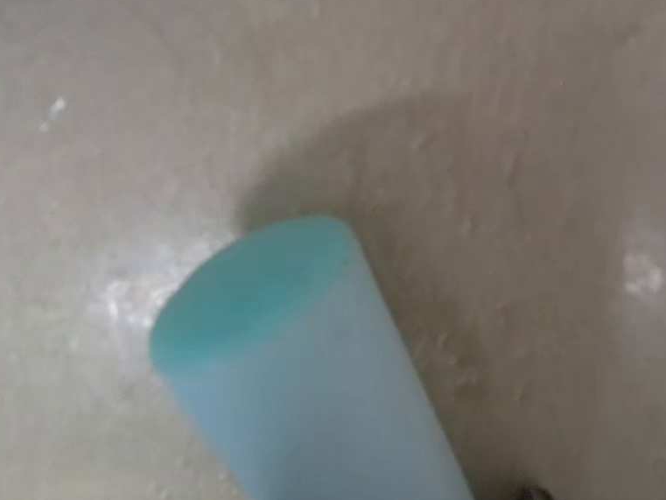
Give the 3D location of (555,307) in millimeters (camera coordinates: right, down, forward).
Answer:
(32, 8, 81)

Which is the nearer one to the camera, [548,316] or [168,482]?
[548,316]

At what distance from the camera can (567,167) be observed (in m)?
0.073

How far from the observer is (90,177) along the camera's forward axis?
0.086m

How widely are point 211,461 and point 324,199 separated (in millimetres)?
49

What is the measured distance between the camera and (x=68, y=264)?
0.093 metres

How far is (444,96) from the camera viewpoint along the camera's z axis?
2.86 inches

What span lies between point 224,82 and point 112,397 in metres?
0.053

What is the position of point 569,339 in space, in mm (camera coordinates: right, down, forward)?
(35, 12, 83)

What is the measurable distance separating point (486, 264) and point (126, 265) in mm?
52

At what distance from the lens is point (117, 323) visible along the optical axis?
0.314 ft

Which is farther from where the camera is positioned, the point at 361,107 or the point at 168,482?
the point at 168,482

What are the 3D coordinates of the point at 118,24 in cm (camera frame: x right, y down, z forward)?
(-2.6, -2.6, 7.6)

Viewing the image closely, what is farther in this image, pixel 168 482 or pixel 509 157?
pixel 168 482

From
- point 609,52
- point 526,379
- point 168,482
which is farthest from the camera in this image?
point 168,482

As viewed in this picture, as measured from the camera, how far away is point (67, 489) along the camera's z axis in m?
0.113

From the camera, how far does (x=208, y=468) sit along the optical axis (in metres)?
0.105

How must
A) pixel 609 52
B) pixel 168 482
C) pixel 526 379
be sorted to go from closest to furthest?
pixel 609 52 < pixel 526 379 < pixel 168 482

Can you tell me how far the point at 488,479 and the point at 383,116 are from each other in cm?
5.8

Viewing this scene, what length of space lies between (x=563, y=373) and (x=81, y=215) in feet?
0.237

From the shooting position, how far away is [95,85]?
80mm

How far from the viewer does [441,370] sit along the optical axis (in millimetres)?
89

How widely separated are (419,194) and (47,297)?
0.190ft
